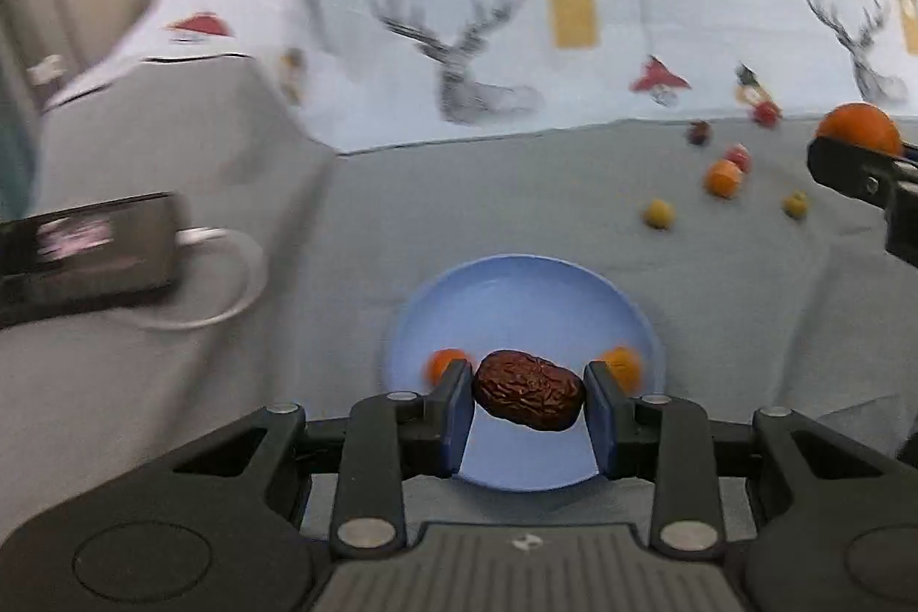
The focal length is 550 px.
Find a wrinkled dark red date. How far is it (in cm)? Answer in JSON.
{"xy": [523, 388], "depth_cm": 13.5}
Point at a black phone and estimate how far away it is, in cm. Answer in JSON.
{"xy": [105, 255], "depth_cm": 24.9}
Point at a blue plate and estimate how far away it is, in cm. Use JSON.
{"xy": [548, 308], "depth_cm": 44.6}
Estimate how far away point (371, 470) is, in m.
0.075
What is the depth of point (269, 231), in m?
0.374
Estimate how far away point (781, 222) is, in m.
0.539
